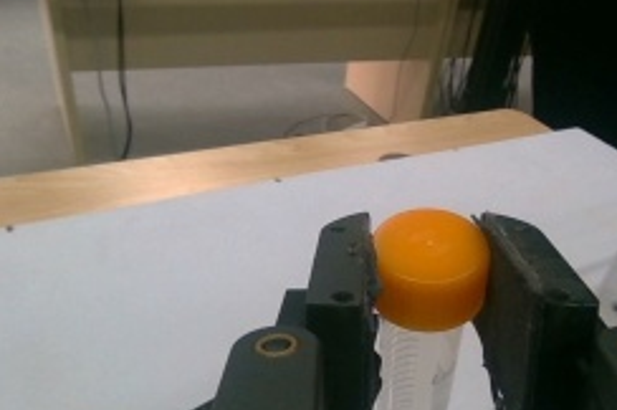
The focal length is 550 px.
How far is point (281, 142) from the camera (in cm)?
56.6
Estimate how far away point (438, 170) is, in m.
0.526
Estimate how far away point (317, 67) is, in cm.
259.1
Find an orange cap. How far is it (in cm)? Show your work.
Pixel: (431, 244)
Endpoints: (432, 211), (432, 330)
Span in pixels = 330 - 211 = 119 px
Real span: about 2.0 cm
Distance from the camera = focal length * real span / span in pixels = 550 * 2.0 / 119 = 9.2 cm
